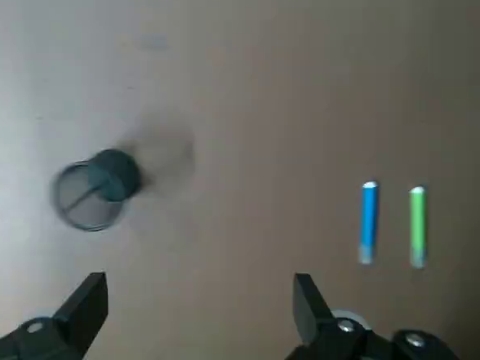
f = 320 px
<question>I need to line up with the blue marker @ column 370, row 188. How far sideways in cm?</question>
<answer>right: 23.5</answer>
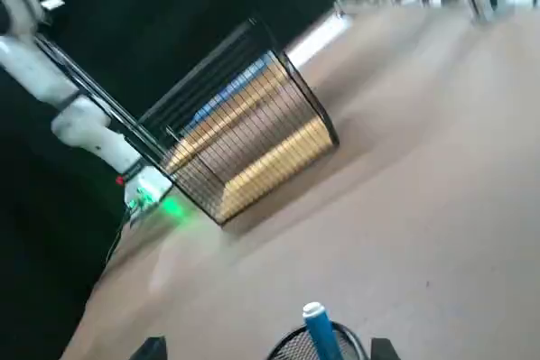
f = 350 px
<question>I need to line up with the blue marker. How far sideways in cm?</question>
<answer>right: 2.7</answer>
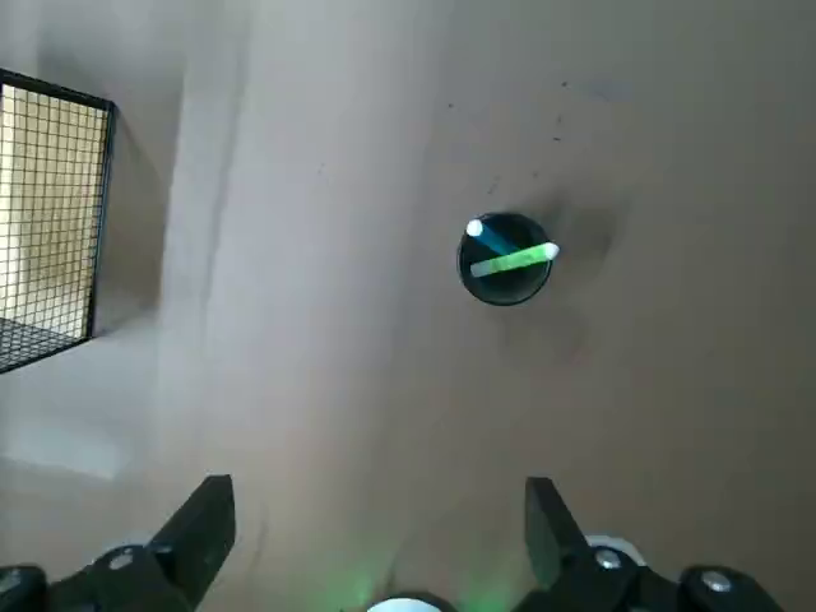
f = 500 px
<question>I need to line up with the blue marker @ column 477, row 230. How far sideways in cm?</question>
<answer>right: 6.9</answer>
